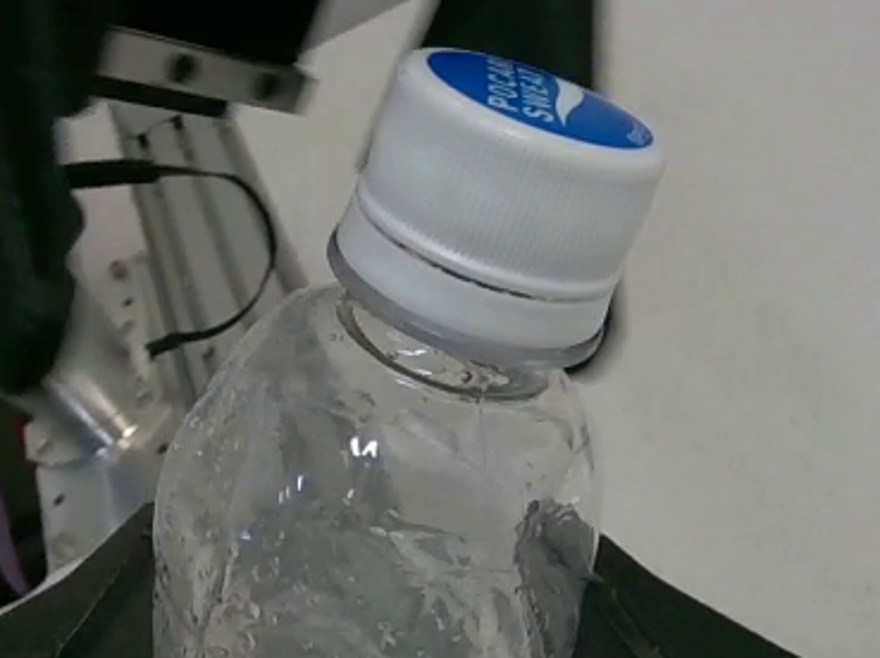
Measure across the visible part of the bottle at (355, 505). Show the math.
Physical size ≈ 6.0 cm
Opposite edges: (162, 472), (594, 547)
Size in pixels = √((594 - 162)² + (547 - 472)²) = 438 px
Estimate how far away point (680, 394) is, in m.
0.41
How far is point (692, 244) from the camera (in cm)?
46.3
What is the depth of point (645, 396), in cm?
41.9
